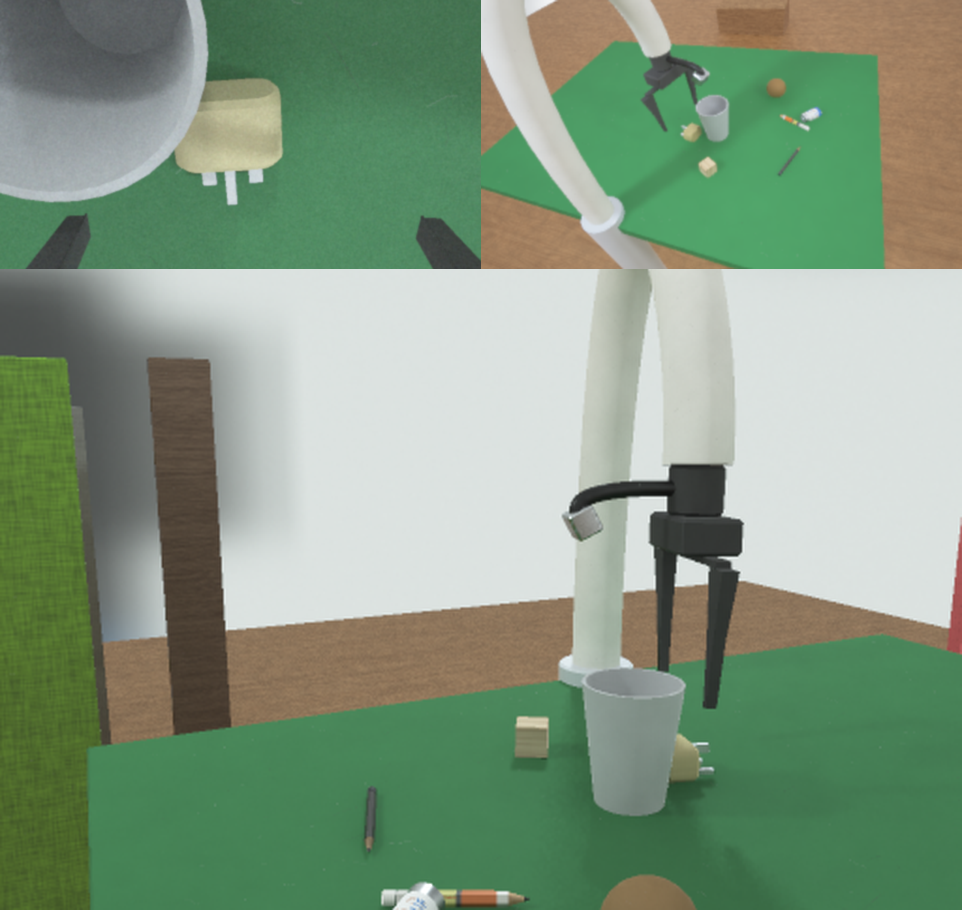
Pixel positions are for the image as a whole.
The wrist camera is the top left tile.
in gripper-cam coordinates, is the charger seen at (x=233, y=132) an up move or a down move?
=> up
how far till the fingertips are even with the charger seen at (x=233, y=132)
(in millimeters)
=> 44
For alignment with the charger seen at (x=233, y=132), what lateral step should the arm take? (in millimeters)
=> left by 7
